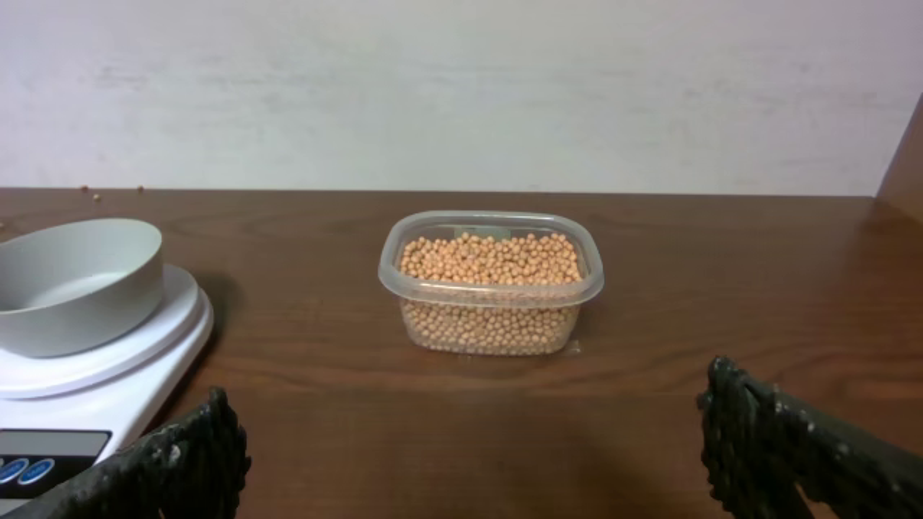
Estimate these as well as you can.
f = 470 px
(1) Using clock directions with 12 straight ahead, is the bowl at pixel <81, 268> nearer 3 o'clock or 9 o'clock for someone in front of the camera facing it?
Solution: 3 o'clock
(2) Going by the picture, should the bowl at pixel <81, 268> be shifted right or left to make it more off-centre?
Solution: left
